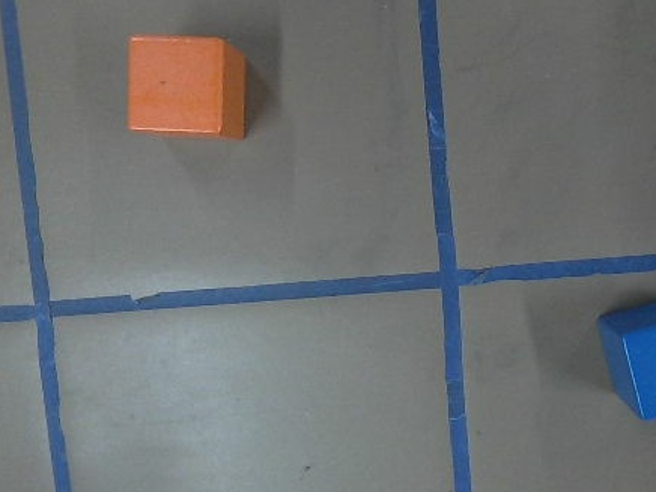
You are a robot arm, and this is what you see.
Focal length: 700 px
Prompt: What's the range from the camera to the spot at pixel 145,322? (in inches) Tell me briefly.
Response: Close to 17.1 inches.

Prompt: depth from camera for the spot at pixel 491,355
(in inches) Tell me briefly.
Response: Looks like 16.1 inches.

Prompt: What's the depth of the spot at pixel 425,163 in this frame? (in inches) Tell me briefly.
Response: About 16.0 inches from the camera.

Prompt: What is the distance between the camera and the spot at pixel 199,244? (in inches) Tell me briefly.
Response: About 16.7 inches.

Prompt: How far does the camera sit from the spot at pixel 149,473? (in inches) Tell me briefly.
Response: Roughly 17.3 inches from the viewpoint.

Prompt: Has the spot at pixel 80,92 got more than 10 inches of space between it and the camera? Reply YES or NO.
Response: YES

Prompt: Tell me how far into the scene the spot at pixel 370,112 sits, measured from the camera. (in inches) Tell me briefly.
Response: About 16.0 inches from the camera.

